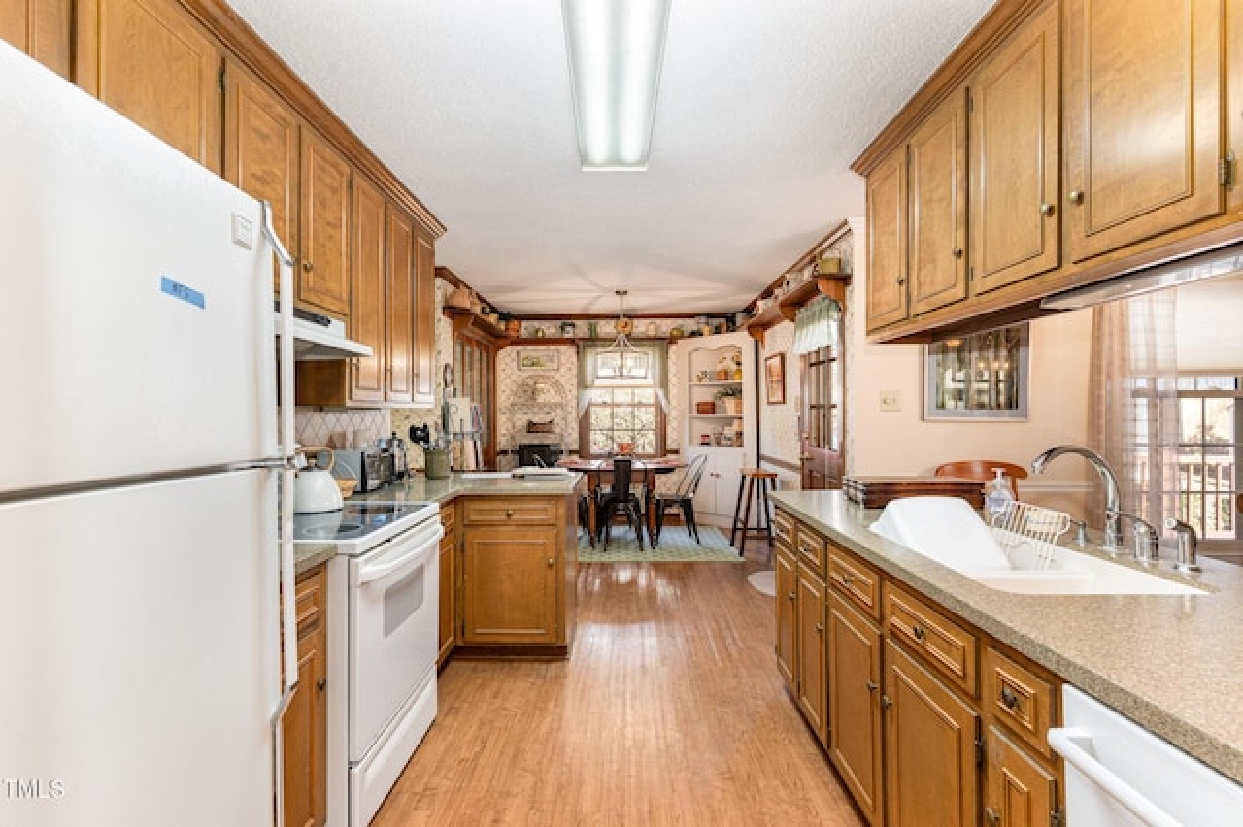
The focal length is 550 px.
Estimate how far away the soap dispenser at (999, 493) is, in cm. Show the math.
Opposite edges: (998, 467), (993, 520)
Real size ≈ 17.9 cm
Apparent size = √((998 − 993)² + (520 − 467)²) = 53 px
Depth = focal length × real size ÷ apparent size = 550 × 17.9 ÷ 53 = 185.8 cm
